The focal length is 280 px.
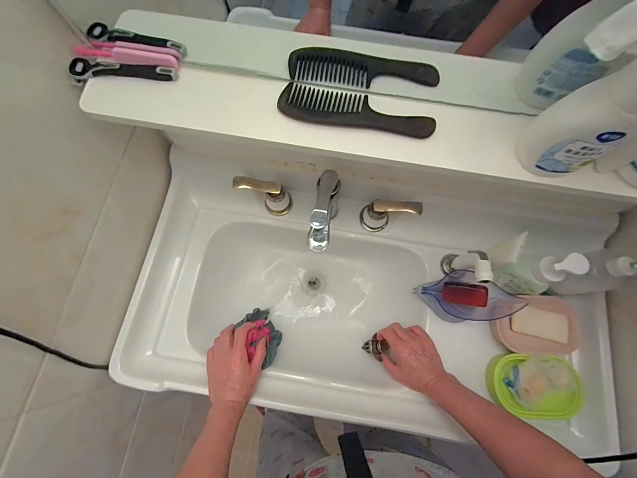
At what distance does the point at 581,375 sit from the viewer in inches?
20.43

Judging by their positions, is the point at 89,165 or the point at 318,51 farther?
the point at 89,165

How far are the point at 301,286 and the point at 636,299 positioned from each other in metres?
0.65

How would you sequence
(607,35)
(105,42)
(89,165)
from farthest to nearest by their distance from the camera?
(89,165) > (105,42) > (607,35)

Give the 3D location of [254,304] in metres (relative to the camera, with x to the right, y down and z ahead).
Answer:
(-0.153, 0.157, 0.673)

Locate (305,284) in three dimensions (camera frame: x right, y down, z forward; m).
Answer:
(-0.034, 0.116, 0.716)

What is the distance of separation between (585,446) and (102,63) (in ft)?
3.14

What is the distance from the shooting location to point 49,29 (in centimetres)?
33.2

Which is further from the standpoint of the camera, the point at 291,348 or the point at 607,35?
the point at 291,348

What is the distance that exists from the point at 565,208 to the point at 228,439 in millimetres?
707

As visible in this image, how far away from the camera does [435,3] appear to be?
65.3cm

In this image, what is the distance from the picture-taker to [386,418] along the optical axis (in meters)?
0.50

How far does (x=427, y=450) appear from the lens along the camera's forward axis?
540 millimetres

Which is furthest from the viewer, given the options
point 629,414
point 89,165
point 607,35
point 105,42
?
point 629,414

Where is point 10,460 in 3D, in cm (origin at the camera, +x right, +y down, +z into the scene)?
(-40.6, 29.2, 37.1)

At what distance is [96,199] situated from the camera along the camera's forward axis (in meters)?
0.44

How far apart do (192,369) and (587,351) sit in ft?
2.49

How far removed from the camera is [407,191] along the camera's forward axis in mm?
577

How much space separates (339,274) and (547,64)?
0.54 meters

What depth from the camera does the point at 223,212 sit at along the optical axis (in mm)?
633

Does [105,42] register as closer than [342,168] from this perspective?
Yes

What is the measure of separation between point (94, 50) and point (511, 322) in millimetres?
805

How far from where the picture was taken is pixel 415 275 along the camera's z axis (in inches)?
25.30
